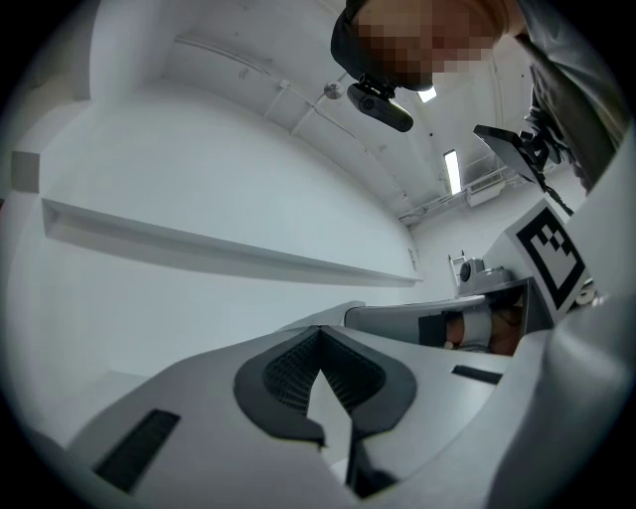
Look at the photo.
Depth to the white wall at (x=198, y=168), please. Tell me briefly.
The depth of the white wall at (x=198, y=168) is 72.2 cm.

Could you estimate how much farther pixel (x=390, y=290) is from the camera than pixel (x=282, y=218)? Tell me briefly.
The distance from the camera to pixel (x=390, y=290) exceeds that to pixel (x=282, y=218) by 110.1 cm.

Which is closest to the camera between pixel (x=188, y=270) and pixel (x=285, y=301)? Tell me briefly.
Between pixel (x=188, y=270) and pixel (x=285, y=301), the one more in the foreground is pixel (x=188, y=270).

